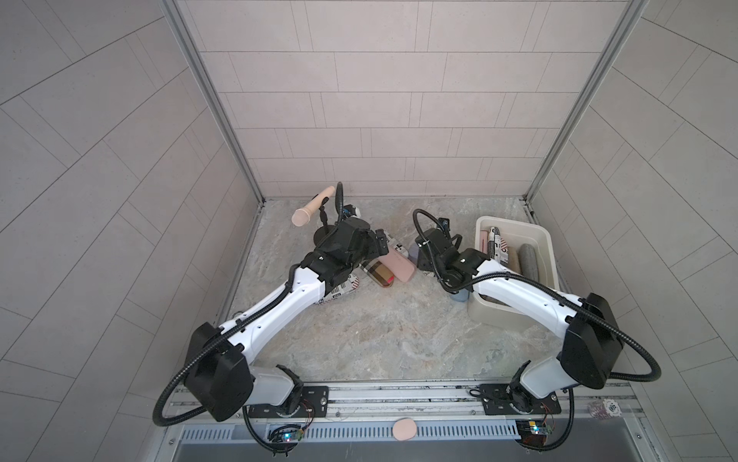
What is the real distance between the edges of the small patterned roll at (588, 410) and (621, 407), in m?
0.070
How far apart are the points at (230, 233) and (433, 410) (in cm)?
87.2
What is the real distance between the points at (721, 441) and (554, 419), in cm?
28.9
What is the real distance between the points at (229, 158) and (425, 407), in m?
1.030
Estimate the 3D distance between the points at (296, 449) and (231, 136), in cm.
96.0
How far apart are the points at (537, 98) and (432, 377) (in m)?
0.925
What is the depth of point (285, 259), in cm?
102.3
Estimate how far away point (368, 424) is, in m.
0.711
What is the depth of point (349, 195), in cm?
125.5
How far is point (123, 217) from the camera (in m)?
0.622
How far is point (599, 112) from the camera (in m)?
0.875
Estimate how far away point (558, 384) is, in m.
0.549
